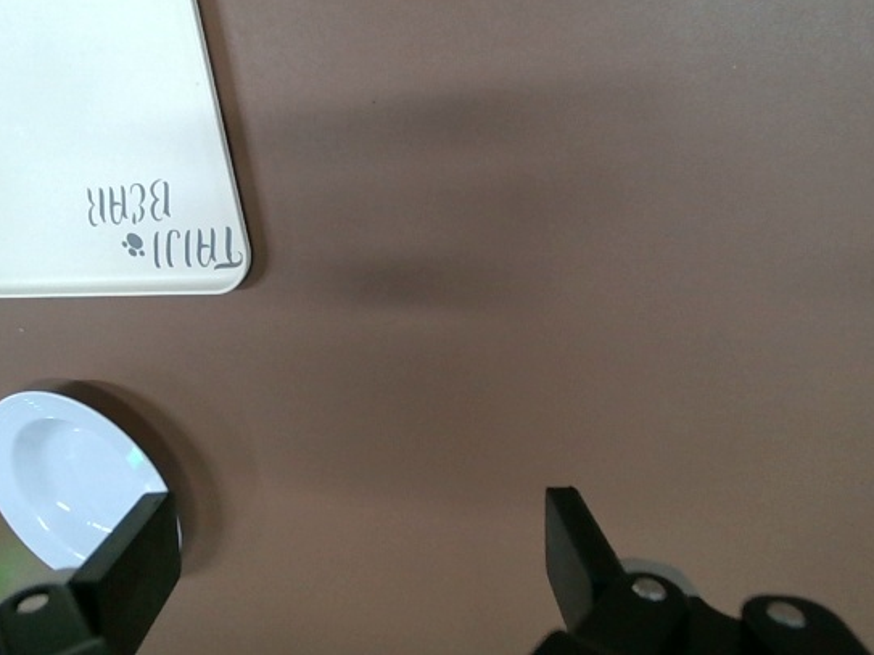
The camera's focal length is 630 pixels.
<question>Which gripper-frame move puts the fingers right at the tray at (58,164) in inches? Number only. Positive means right and down and forward.</question>
<answer>-9.9, -4.1, 12.9</answer>
